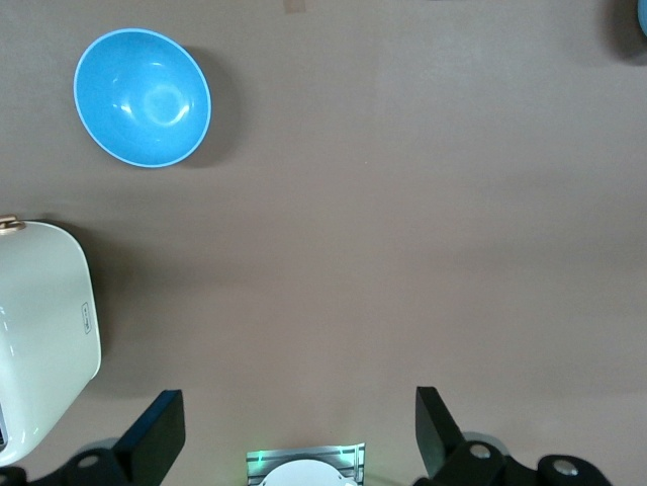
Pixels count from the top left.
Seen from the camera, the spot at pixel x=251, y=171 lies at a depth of 48.6 centimeters.
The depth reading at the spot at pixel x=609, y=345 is 62.8 centimeters.
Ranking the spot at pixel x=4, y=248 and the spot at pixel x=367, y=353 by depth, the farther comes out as the spot at pixel x=367, y=353.
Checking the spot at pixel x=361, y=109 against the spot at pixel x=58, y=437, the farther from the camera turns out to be the spot at pixel x=58, y=437.
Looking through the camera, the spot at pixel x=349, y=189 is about 50.6 centimeters away.
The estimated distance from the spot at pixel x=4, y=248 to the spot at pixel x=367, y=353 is 45.9 centimeters.
